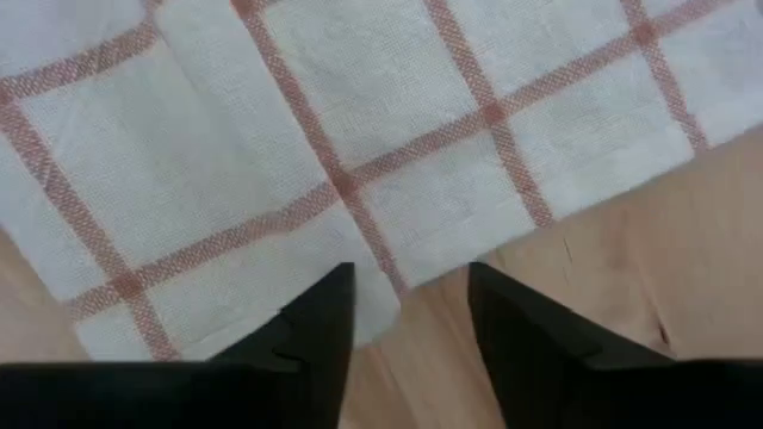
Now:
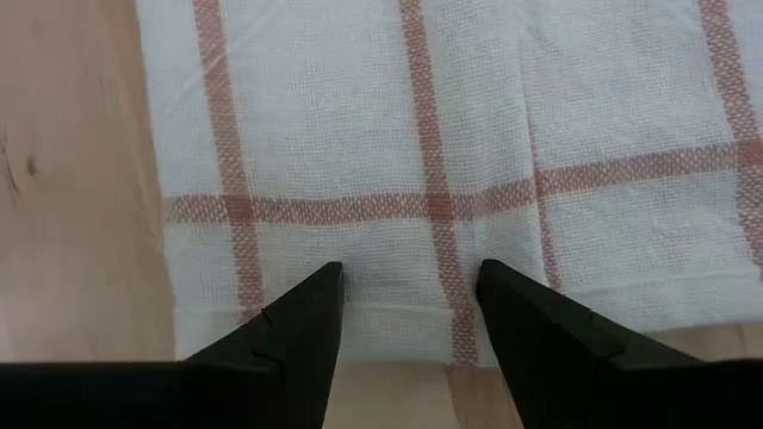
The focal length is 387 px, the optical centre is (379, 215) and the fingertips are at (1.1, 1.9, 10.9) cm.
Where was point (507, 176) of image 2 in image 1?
[307, 185]
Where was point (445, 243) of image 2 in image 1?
[283, 254]
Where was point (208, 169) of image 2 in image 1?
[86, 266]
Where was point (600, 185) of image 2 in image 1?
[395, 169]
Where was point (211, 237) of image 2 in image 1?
[113, 320]
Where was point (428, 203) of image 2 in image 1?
[257, 227]
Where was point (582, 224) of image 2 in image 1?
[392, 202]
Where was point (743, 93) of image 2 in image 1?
[476, 68]
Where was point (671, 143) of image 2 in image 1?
[437, 122]
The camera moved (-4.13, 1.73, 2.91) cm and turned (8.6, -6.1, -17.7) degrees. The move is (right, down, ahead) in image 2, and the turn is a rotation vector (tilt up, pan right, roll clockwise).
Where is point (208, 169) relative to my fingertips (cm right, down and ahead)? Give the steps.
Match in image 1: (86, 266)
Lens distortion: small
With the camera's turn undone = (86, 266) rotated by (-8.6, 6.1, 17.7) degrees = (132, 238)
Shift in x = 132 - 208 = -76 px
Pixels from centre = 132 - 379 = -247 px
Depth = (focal length * move right - pixels from centre * move ahead) / shift = (387 * (-4.13) - (-247) * 2.91) / (-76) = (-1598.31 - (-718.77)) / (-76) = -879.54 / (-76) = 11.6 cm
Right of the camera = (x - centre x) * depth / focal length = (208 - 379) * 11.6 / 387 = -5.1 cm
Down from the camera = (y - centre y) * depth / focal length = (169 - 215) * 11.6 / 387 = -1.4 cm
From the fingertips = (right, down, depth) - fingertips = (-5.1, -1.4, 11.6) - (1.1, 1.9, 10.9) = (-6.2, -3.3, 0.7) cm
Between the fingers? no
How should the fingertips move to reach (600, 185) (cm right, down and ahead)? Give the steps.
Match in image 1: (395, 169)
Lens distortion: small
With the camera's turn undone = (395, 169) rotated by (-8.6, 6.1, 17.7) degrees = (440, 240)
Shift in x = 440 - 600 = -160 px
Pixels from centre = 440 - 379 = 61 px
Depth = (focal length * move right - pixels from centre * move ahead) / shift = (387 * (-4.13) - 61 * 2.91) / (-160) = (-1598.31 - 177.51) / (-160) = -1775.82 / (-160) = 11.1 cm
Right of the camera = (x - centre x) * depth / focal length = (600 - 379) * 11.1 / 387 = 6.3 cm
Down from the camera = (y - centre y) * depth / focal length = (185 - 215) * 11.1 / 387 = -0.9 cm
From the fingertips = (right, down, depth) - fingertips = (6.3, -0.9, 11.1) - (1.1, 1.9, 10.9) = (5.2, -2.8, 0.2) cm
Between the fingers? no
